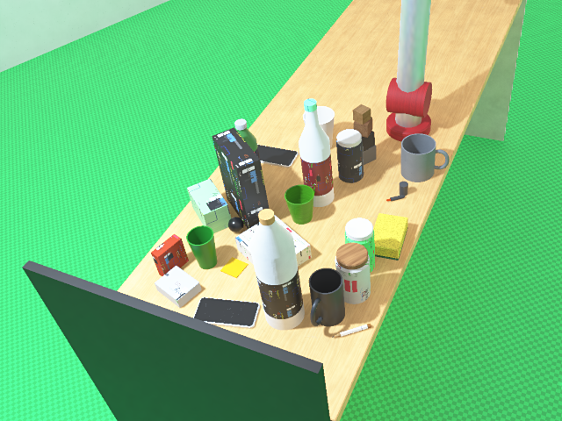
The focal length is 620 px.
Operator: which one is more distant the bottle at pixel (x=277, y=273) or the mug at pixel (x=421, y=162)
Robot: The mug
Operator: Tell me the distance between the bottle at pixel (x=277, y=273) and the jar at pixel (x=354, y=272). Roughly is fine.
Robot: 18 centimetres
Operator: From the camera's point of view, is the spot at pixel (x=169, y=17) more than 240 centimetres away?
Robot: Yes
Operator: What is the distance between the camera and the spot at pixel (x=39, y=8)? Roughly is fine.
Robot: 384 centimetres
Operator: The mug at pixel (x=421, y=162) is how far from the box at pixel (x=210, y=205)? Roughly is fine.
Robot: 55 centimetres
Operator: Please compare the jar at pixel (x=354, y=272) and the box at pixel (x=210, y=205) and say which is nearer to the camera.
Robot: The jar
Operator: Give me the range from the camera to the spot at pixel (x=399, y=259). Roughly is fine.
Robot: 145 centimetres
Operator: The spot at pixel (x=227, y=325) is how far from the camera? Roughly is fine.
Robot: 137 centimetres
